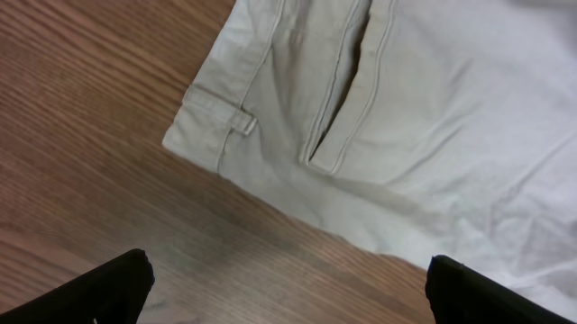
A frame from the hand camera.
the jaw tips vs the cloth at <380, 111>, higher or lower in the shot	Lower.
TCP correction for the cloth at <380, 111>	70 mm right, 8 mm up.
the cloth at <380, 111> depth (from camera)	227 mm.
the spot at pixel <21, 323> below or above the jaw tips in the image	Below.
